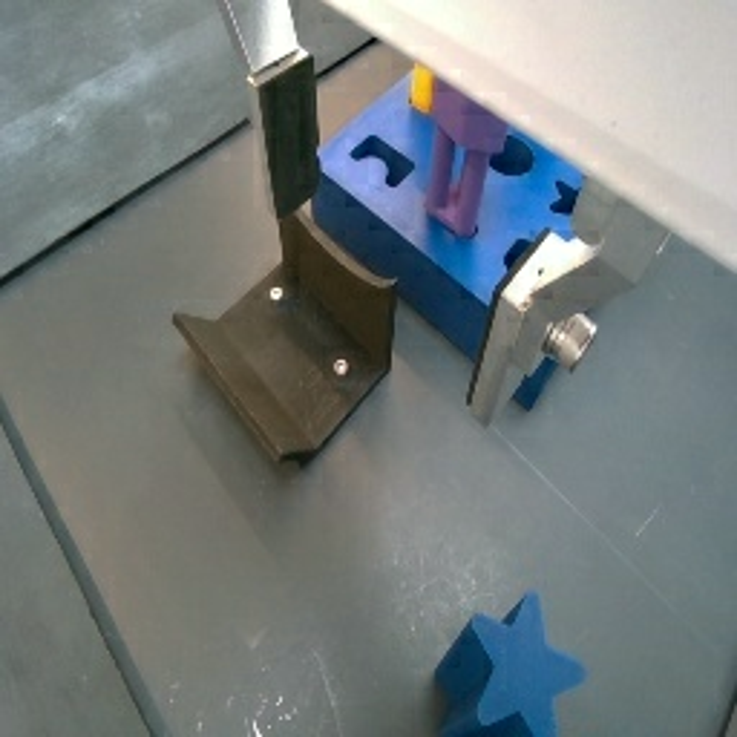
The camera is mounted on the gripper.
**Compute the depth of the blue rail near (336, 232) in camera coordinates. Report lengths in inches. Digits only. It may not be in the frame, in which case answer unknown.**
unknown

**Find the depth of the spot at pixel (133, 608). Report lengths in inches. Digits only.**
11

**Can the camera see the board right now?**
yes

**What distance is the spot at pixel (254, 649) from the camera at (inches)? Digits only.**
10

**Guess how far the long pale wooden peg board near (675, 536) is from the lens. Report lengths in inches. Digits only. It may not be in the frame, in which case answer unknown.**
unknown

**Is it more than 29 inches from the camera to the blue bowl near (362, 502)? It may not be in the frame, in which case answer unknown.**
unknown

